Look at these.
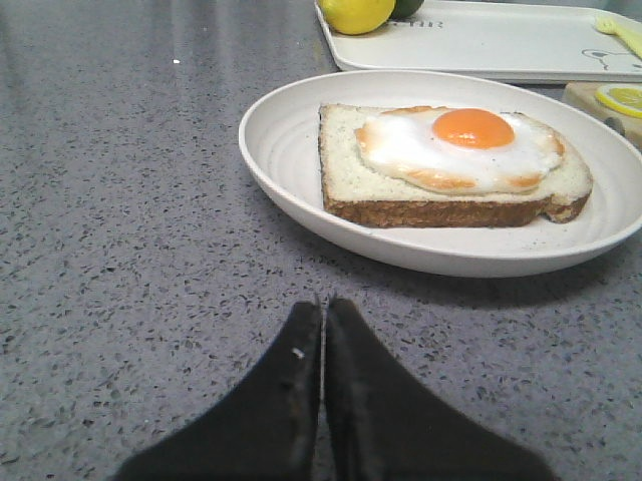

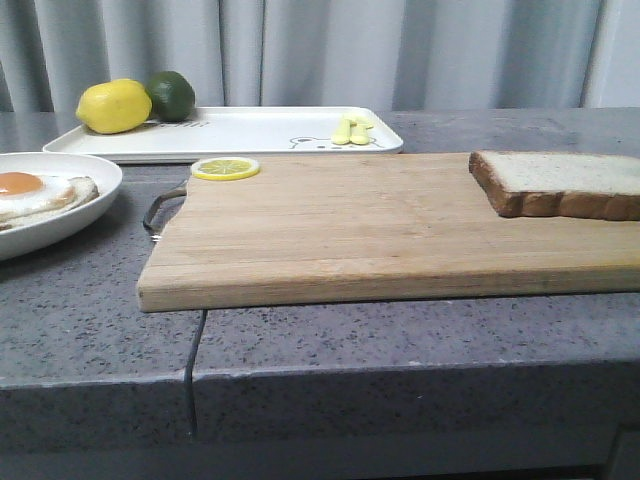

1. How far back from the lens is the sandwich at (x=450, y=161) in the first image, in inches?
9.1 in
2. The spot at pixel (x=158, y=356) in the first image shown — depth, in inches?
6.4 in
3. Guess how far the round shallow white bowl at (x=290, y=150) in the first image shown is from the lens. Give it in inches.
11.0 in
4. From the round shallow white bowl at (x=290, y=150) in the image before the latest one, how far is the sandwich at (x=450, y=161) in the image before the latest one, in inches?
3.7 in
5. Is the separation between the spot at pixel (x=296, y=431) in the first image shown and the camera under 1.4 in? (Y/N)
N
